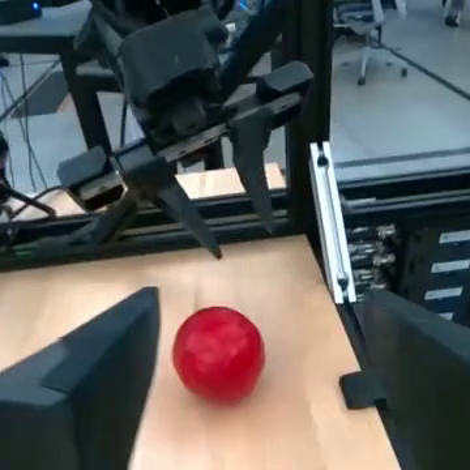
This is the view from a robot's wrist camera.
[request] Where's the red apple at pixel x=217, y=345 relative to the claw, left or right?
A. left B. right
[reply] A. left
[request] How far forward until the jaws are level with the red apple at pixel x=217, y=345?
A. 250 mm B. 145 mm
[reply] B. 145 mm
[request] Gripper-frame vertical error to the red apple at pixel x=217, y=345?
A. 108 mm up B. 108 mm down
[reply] B. 108 mm down
